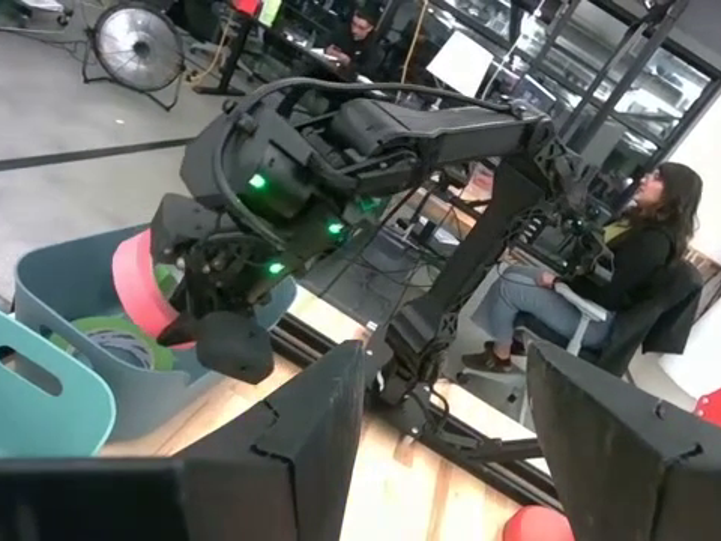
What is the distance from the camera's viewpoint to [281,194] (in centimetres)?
33.5

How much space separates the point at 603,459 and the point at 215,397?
56.0 cm

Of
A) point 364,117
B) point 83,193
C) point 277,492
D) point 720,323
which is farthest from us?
point 720,323

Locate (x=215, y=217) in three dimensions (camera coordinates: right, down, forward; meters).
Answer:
(-0.106, -0.039, 0.372)

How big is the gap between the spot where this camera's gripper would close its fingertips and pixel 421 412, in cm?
60.7

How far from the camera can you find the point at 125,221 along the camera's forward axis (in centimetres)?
224.5

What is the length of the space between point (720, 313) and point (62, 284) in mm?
4095

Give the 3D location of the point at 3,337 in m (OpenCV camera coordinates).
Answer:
(-0.273, 0.052, 0.396)

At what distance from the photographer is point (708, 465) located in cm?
5.2

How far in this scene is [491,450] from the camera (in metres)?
0.656

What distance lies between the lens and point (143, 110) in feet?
11.038

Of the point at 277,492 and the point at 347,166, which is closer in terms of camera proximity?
the point at 277,492

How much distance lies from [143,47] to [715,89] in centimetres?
405.9

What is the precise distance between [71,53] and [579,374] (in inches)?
170.28

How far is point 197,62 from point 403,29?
1751 millimetres

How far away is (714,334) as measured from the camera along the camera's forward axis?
3.349 m

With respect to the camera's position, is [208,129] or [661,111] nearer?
[208,129]

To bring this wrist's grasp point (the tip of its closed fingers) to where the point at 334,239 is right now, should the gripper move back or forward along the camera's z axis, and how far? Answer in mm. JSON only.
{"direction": "forward", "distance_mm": 279}

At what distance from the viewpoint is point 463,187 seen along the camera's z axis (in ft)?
5.898

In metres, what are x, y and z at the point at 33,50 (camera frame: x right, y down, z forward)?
(-2.090, -1.415, 3.314)

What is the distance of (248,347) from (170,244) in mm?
92

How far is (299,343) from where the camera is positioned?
71.5cm

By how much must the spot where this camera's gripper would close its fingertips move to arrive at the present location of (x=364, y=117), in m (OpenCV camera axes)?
(-0.016, -0.137, 0.267)

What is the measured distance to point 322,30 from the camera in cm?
374.8

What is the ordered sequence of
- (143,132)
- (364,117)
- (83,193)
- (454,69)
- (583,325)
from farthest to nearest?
(143,132)
(83,193)
(454,69)
(583,325)
(364,117)

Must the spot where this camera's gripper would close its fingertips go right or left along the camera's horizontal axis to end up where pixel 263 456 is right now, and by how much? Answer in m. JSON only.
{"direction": "left", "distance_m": 0.032}

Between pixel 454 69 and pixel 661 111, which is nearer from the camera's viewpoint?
pixel 454 69
